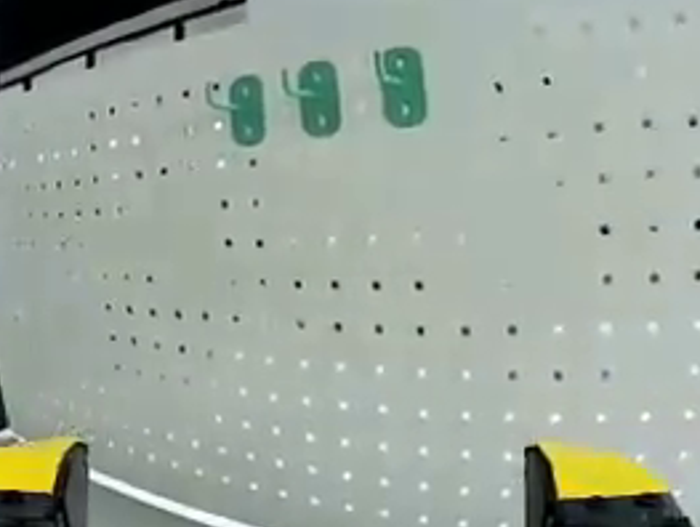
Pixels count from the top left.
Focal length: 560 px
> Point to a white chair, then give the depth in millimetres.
No white chair in this image
